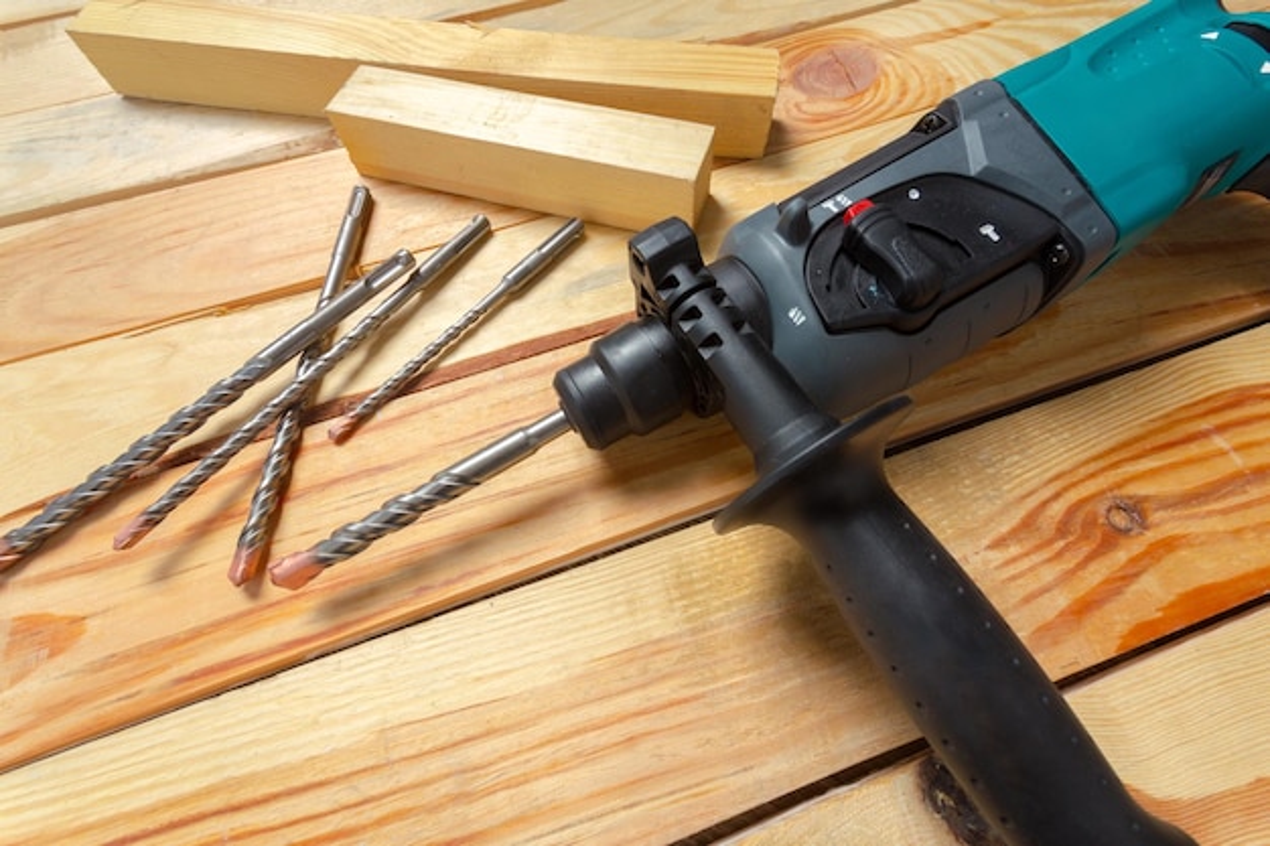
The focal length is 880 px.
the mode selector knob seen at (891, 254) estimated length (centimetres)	3.9
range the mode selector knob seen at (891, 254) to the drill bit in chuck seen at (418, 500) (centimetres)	17.4
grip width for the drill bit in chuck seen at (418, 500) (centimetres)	0.8
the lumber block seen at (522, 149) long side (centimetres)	16.5
